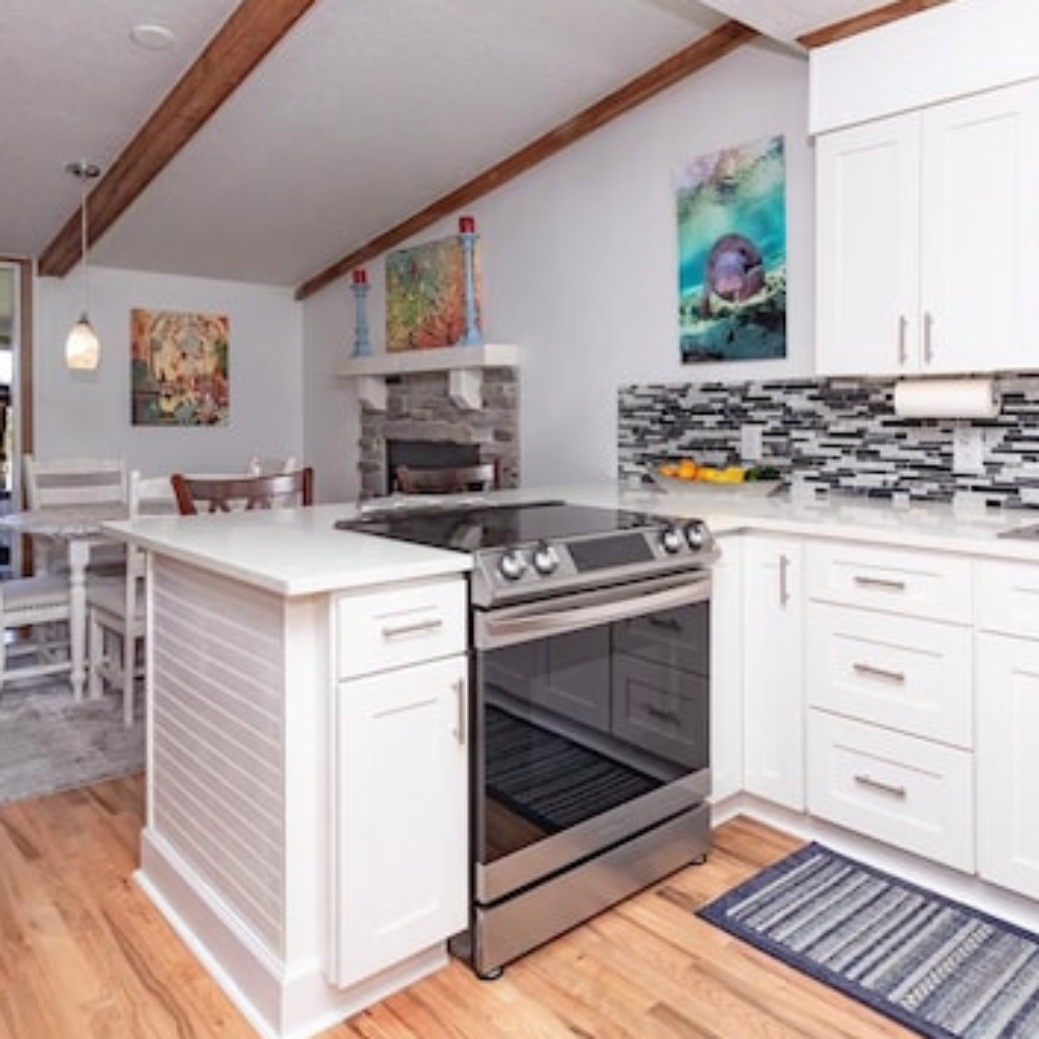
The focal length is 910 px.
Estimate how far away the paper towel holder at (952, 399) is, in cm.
258.8
